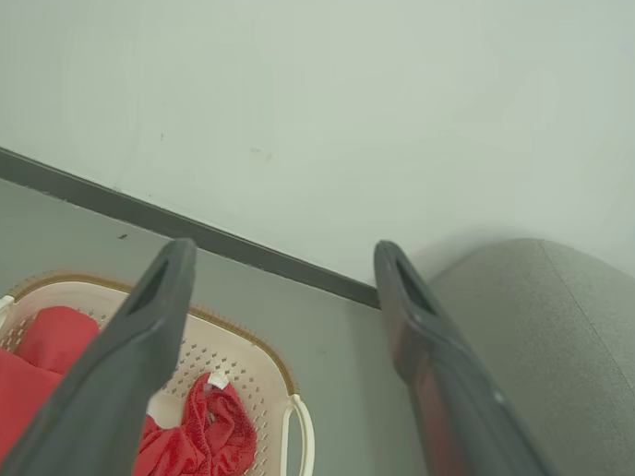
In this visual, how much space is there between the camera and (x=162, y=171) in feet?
2.035

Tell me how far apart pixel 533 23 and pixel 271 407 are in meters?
0.529

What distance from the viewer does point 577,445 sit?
513mm

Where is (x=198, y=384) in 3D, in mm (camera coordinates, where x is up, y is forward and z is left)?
(-163, 487, 131)

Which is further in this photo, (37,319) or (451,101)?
(451,101)

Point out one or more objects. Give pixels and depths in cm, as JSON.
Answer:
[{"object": "seat", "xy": [620, 402], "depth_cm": 51.2}]

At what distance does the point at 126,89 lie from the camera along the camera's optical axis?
21.04 inches

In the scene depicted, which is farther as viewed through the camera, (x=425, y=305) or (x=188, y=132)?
(x=188, y=132)

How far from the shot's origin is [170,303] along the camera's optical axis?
0.290 feet

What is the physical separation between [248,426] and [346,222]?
13.87 inches

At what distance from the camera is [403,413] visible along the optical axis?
29.20 inches

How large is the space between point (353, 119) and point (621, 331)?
0.429 m

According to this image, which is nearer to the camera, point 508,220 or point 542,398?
point 542,398

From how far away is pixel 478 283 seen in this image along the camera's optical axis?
70.7cm

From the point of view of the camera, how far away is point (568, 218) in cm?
75.4

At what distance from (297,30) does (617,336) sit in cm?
53.3

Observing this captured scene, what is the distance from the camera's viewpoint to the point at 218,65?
1.730 feet

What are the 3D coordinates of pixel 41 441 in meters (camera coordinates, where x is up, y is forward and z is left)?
(-0.028, 0.058, 0.038)
